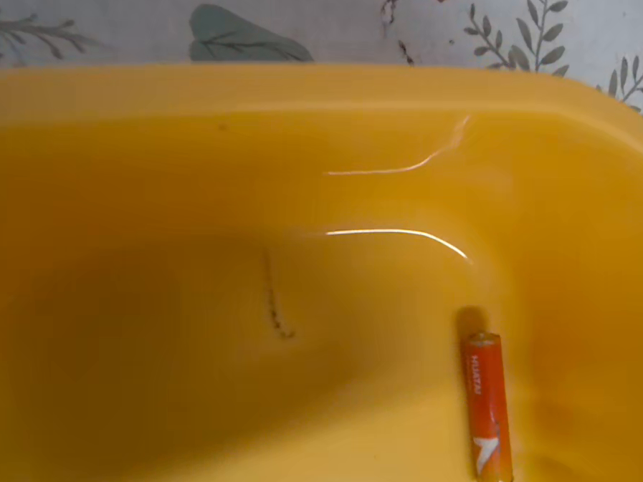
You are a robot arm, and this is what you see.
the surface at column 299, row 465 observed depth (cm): 11.8
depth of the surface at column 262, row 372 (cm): 11.9
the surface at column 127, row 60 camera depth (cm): 12.5
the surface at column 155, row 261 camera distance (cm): 11.8
